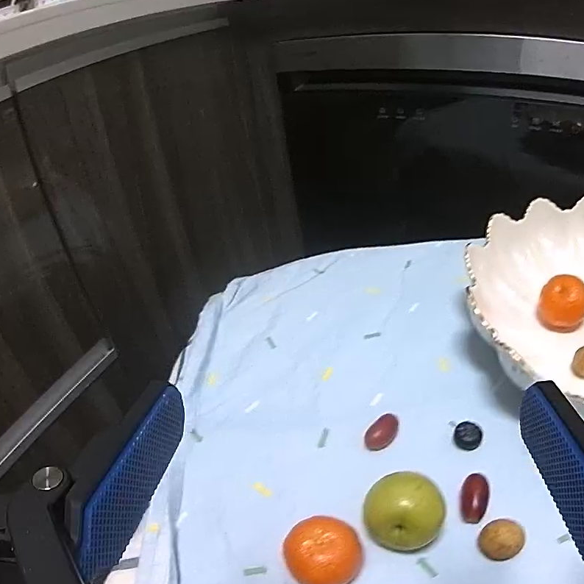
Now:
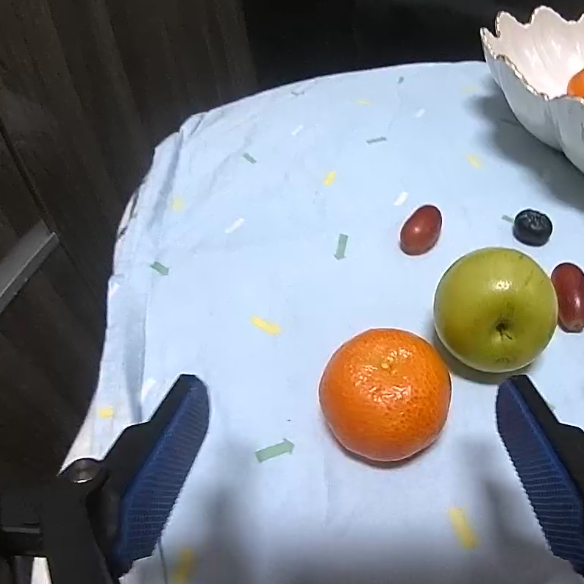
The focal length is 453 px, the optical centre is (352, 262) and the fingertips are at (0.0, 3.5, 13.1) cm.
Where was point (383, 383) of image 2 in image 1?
[314, 552]
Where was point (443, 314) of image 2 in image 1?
[366, 511]
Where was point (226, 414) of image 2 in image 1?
[230, 543]
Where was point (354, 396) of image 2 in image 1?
[298, 555]
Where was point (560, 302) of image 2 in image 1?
[461, 504]
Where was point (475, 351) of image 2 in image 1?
[383, 536]
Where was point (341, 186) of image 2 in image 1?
[334, 382]
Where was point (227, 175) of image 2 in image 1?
[252, 357]
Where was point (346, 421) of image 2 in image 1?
[294, 565]
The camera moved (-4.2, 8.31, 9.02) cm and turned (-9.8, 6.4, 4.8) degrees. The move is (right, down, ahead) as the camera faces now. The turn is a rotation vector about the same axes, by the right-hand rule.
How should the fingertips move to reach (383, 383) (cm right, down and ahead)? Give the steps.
Match in image 1: (314, 552)
Lens distortion: large, but it has little effect on this depth
Corrected for the turn = (314, 552) rotated by (9.8, -6.4, -4.8) degrees = (288, 459)
Shift in x = 288 − 383 = -95 px
Pixels from centre = 288 − 352 = -64 px
Depth = (focal length × move right − pixels from centre × move ahead) / shift = (453 × (-4.2) − (-64) × 9.02) / (-95) = (-1902.6 − (-577.28)) / (-95) = -1325.32 / (-95) = 14.0 cm
Right of the camera = (x − centre x) × depth / focal length = (383 − 352) × 14.0 / 453 = 1.0 cm
Down from the camera = (y − centre y) × depth / focal length = (383 − 262) × 14.0 / 453 = 3.7 cm
From the fingertips = (right, down, depth) − fingertips = (1.0, 3.7, 14.0) − (0.0, 3.5, 13.1) = (1.0, 0.2, 0.9) cm
Between the fingers? maybe
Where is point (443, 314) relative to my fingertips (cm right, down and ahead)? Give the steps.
Match in image 1: (366, 511)
Lens distortion: large, but it has little effect on this depth
Corrected for the turn = (366, 511) rotated by (9.8, -6.4, -4.8) degrees = (332, 418)
Shift in x = 332 − 443 = -111 px
Pixels from centre = 332 − 352 = -20 px
Depth = (focal length × move right − pixels from centre × move ahead) / shift = (453 × (-4.2) − (-20) × 9.02) / (-111) = (-1902.6 − (-180.4)) / (-111) = -1722.2 / (-111) = 15.5 cm
Right of the camera = (x − centre x) × depth / focal length = (443 − 352) × 15.5 / 453 = 3.1 cm
Down from the camera = (y − centre y) × depth / focal length = (314 − 262) × 15.5 / 453 = 1.8 cm
From the fingertips = (right, down, depth) − fingertips = (3.1, 1.8, 15.5) − (0.0, 3.5, 13.1) = (3.1, -1.7, 2.4) cm
Between the fingers? no
